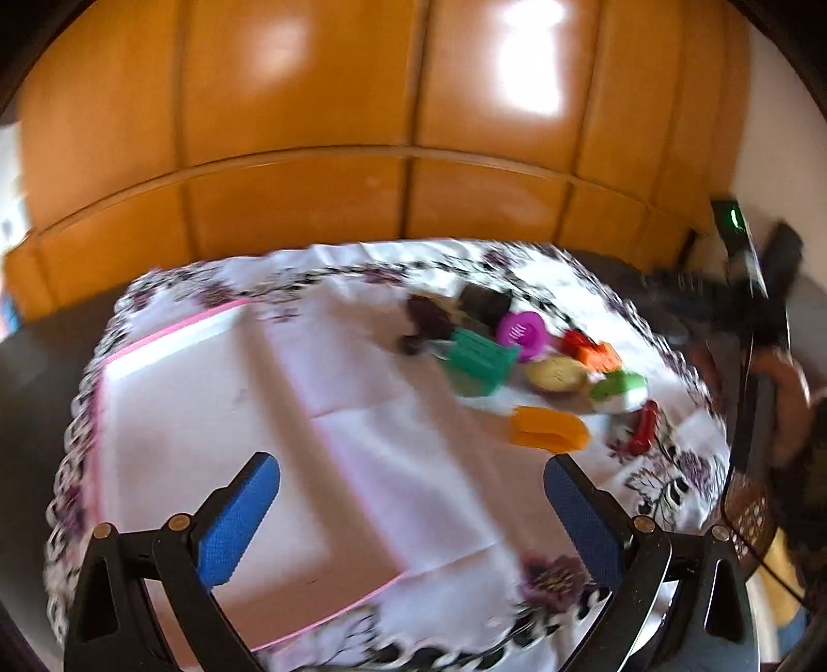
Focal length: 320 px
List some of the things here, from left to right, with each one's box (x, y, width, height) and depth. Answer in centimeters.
white floral tablecloth: [44, 240, 684, 432]; 14.3 cm
white tray: [84, 301, 316, 365]; 21.8 cm
green plastic toy: [447, 328, 73, 68]; 28.6 cm
purple round toy: [496, 311, 54, 51]; 31.6 cm
yellow toy potato: [526, 356, 62, 36]; 27.8 cm
orange plastic toy: [576, 342, 47, 31]; 31.0 cm
green and white toy: [589, 370, 60, 44]; 24.1 cm
red toy pepper: [624, 400, 34, 56]; 23.0 cm

